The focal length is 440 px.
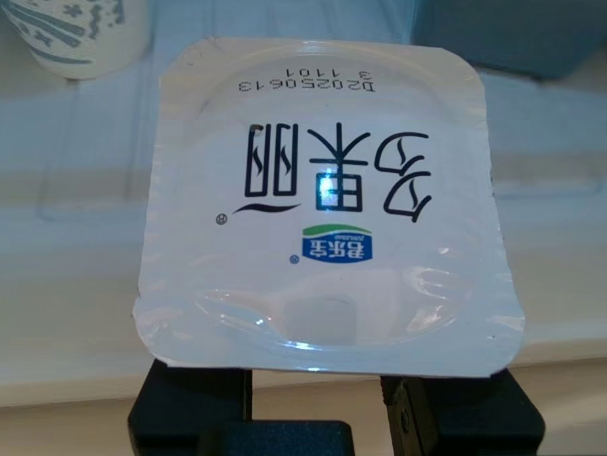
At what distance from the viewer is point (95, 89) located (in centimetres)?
18.6

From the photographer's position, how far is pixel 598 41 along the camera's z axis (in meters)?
0.193

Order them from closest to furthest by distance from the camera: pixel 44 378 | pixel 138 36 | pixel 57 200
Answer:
pixel 44 378
pixel 57 200
pixel 138 36

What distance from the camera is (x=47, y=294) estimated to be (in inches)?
5.46

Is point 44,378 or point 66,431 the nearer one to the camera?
point 44,378

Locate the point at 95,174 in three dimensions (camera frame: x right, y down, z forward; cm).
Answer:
(-8.1, -2.1, 16.4)

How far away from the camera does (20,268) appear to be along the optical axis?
14.2 centimetres

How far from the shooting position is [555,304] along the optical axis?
156 millimetres

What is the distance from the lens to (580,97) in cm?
20.4

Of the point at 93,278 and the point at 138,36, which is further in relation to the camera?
the point at 138,36

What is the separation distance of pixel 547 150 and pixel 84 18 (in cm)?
19.5

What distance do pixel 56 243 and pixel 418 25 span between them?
0.180 m

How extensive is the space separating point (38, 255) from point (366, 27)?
0.592 ft

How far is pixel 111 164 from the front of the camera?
6.57 inches

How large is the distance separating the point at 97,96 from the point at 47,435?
0.461 ft

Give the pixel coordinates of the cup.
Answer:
[326, 207]

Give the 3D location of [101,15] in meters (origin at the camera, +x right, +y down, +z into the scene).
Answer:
(-0.082, -0.085, 0.171)

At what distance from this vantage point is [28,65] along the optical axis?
0.187 metres
